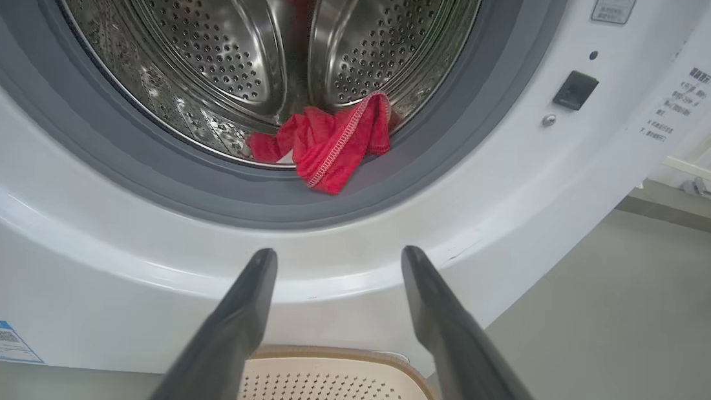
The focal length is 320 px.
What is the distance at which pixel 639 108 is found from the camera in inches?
8.43

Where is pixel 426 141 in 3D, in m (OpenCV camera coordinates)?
(0.054, -0.044, 0.247)

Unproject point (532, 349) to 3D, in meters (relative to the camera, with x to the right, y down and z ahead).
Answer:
(0.379, 0.320, 0.652)

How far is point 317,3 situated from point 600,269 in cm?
110.3

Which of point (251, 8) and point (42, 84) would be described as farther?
point (251, 8)

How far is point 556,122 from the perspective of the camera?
234mm

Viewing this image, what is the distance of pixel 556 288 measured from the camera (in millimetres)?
847

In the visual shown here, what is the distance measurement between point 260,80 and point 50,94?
38.9 cm

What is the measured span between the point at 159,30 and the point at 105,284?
41.8 centimetres

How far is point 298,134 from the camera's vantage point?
0.963 feet

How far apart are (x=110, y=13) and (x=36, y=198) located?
0.328m

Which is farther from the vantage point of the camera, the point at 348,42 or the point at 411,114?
the point at 348,42

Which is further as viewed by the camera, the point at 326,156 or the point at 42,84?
the point at 326,156

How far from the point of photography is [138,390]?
0.383 meters

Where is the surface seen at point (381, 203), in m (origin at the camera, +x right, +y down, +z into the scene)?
(0.022, 0.003, 0.263)

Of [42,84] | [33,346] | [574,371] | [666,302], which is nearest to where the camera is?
[42,84]

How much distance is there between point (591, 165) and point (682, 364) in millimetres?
943

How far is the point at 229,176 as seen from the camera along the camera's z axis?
27.4 cm

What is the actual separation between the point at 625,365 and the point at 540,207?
0.744m

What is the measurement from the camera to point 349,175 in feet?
0.906

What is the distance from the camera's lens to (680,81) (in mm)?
203

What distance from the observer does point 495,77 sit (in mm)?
210

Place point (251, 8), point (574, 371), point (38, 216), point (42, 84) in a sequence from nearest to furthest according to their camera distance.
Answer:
point (42, 84) → point (38, 216) → point (251, 8) → point (574, 371)
